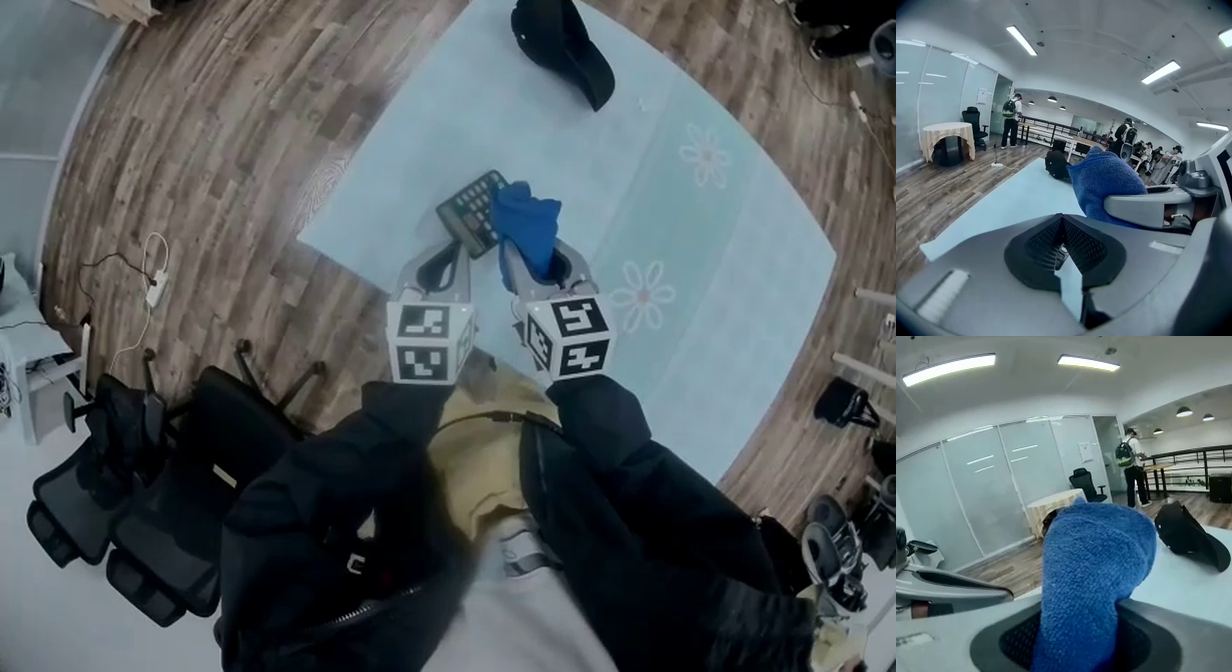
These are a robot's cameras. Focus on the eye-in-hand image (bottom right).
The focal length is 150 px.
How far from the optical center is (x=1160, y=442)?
14.523ft

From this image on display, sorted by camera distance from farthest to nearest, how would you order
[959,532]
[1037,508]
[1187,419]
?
[1187,419]
[959,532]
[1037,508]

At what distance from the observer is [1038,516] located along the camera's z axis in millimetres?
2171

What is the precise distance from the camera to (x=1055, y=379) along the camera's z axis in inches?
116.07

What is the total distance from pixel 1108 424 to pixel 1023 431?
2478 mm

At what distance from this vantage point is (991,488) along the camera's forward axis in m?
2.652

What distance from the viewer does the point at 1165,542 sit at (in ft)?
1.211

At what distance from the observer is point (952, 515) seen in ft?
7.864

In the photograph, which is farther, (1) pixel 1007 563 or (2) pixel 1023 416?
(2) pixel 1023 416

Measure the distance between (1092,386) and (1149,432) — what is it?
2.553 metres

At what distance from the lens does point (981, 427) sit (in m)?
2.491

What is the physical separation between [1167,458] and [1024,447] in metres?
3.694

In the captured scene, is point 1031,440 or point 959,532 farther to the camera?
point 1031,440

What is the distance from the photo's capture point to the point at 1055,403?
3.026 m

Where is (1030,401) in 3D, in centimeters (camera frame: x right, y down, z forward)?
(-70.1, -208.9, 281.8)

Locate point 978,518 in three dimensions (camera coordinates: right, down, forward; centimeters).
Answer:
(-154.9, 23.2, 258.7)

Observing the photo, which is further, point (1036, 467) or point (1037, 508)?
point (1036, 467)

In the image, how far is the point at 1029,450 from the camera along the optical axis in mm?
2887

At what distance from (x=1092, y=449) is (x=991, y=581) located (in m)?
3.331

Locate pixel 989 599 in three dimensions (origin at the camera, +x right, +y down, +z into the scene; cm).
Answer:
(-6.7, 8.2, 11.3)

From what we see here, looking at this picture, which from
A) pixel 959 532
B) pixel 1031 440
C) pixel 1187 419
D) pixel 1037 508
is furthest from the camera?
pixel 1187 419

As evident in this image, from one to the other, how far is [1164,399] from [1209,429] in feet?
5.705

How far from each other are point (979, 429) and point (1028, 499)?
5.217 feet
